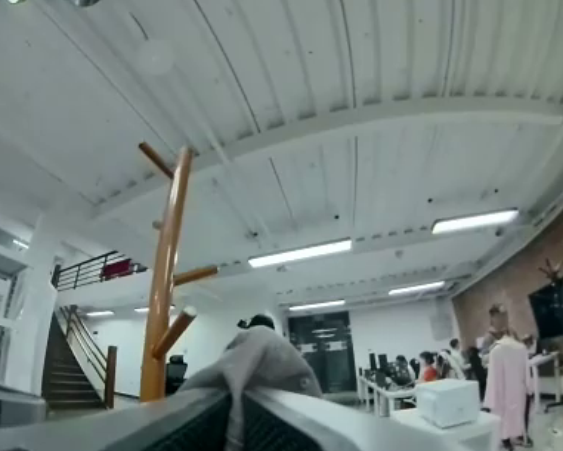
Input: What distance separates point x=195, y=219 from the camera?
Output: 243cm
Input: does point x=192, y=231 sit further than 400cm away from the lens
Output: No
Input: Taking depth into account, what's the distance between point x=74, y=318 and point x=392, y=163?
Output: 645cm
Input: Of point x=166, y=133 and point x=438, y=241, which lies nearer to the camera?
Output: Point x=166, y=133
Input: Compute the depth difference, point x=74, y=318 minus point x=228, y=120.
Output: 189cm
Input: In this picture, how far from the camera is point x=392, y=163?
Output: 207cm
